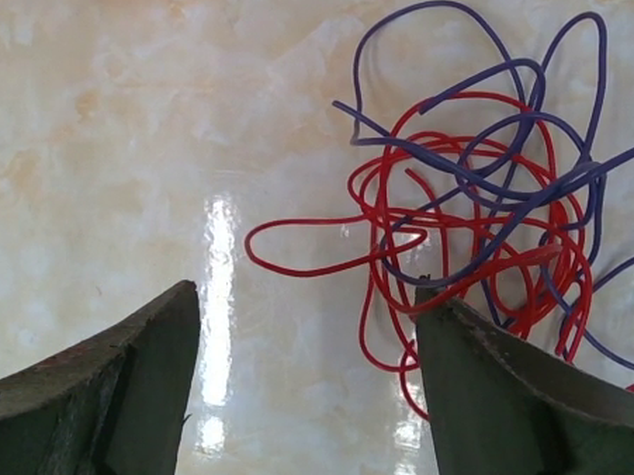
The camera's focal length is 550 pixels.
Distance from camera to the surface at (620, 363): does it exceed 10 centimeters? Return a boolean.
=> true
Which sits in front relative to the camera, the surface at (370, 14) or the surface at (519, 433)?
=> surface at (519, 433)
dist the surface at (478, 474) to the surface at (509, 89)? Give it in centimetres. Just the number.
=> 13.4
